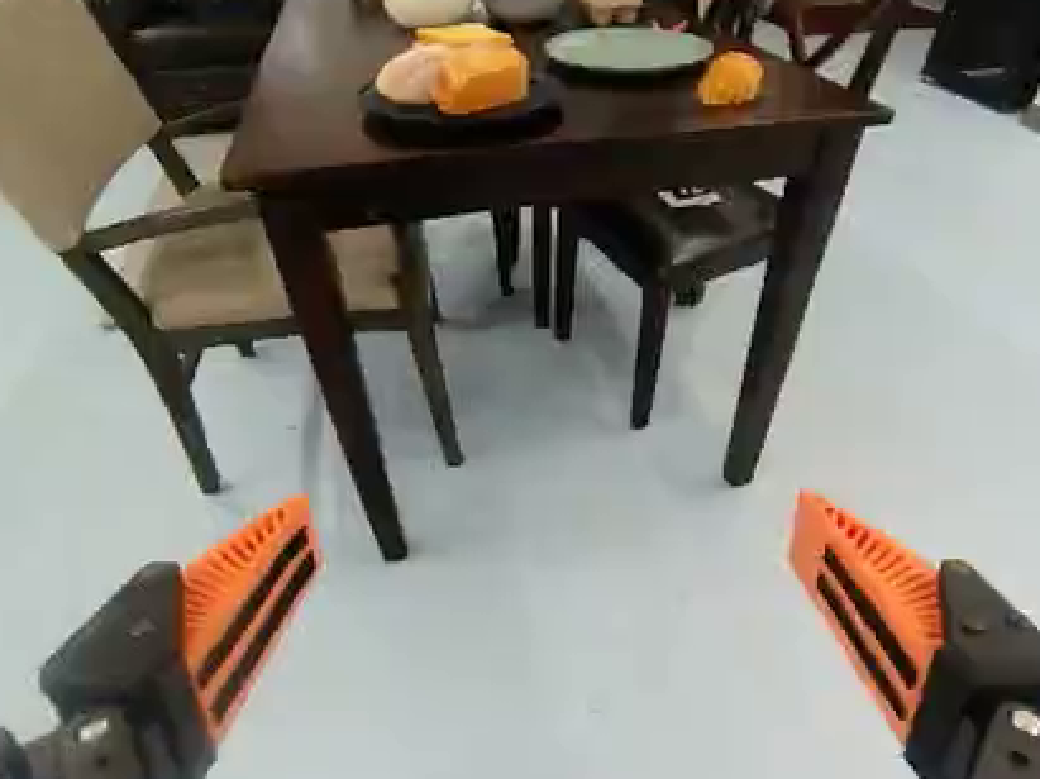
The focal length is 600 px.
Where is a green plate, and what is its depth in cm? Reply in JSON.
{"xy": [618, 49], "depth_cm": 95.3}
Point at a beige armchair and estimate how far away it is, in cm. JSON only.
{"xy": [11, 61], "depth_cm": 80.6}
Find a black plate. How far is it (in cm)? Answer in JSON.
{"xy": [398, 125], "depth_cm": 69.1}
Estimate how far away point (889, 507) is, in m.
1.201
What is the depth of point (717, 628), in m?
1.004
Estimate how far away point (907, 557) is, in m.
0.146
